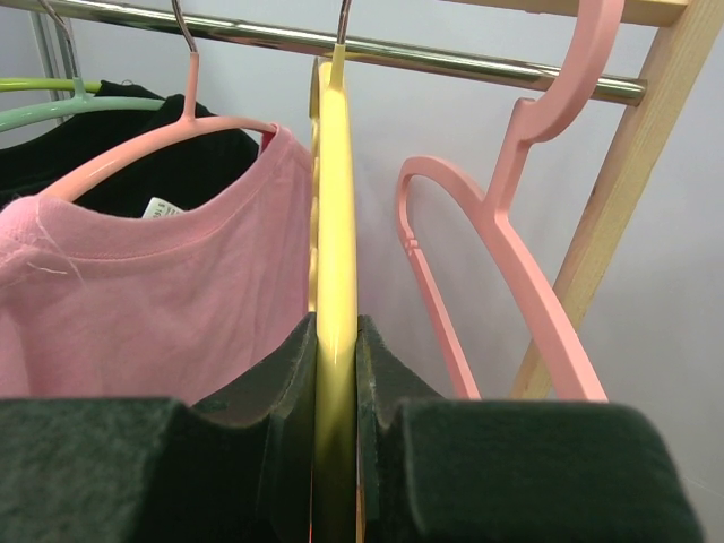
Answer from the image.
From the camera's point of view, is the spot at (x=428, y=251) or the spot at (x=120, y=313) farther away? Answer in JSON. -> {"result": "spot at (x=428, y=251)"}
How far away does the spot at (x=456, y=49) sit from the point where this was shot, in cm? Answer in JSON. -> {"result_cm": 35.8}
Depth comparison between the spot at (x=493, y=353) and the spot at (x=126, y=93): which is farther? Answer in JSON. -> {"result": "spot at (x=493, y=353)"}
Which one's further back, the spot at (x=453, y=251) or the spot at (x=686, y=294)? Answer in JSON. -> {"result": "spot at (x=453, y=251)"}
Work out how far the spot at (x=686, y=294) is from the spot at (x=493, y=353). Give it in cm. Answer in JSON. -> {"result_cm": 17.7}
The spot at (x=456, y=49) is how far from the spot at (x=126, y=93), in cm? Answer in JSON. -> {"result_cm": 25.1}
